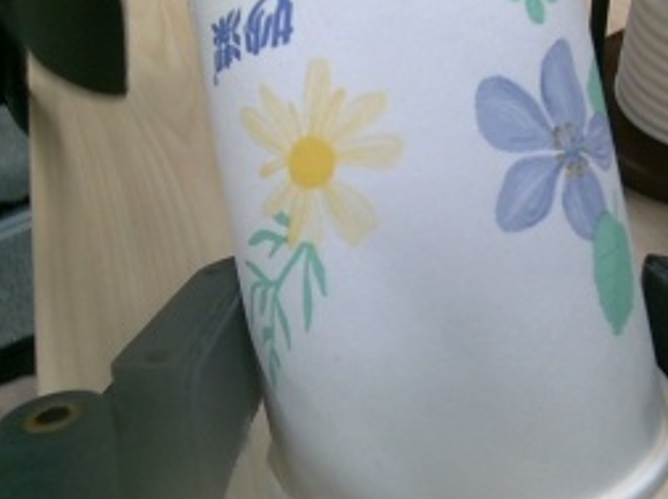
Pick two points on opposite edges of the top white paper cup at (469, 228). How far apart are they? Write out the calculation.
Physical span ≈ 4.1 cm
Endpoints: (241, 270), (621, 201)
Apparent span = √((621 - 241)² + (270 - 201)²) = 386 px
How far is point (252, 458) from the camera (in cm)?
16.3
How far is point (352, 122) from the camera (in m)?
0.05
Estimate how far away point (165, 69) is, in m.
0.29
